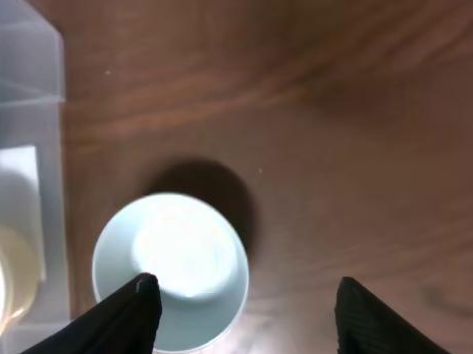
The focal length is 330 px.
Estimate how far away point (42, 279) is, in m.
0.302
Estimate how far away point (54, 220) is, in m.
0.302
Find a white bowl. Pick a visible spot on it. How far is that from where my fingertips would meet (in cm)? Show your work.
Where the fingertips would meet: pixel (243, 302), depth ~ 9.5 cm
White bowl: pixel (168, 238), depth ~ 29.2 cm
Forward = object depth - fingertip depth = 29.2 - 9.5 = 19.7 cm
Right of the fingertips ~ -6.6 cm
Down from the fingertips ~ 1.5 cm
Total distance = sqrt(forward**2 + right**2 + down**2) = sqrt(19.7**2 + (-6.6)**2 + 1.5**2) = 20.8 cm
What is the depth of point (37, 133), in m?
0.306
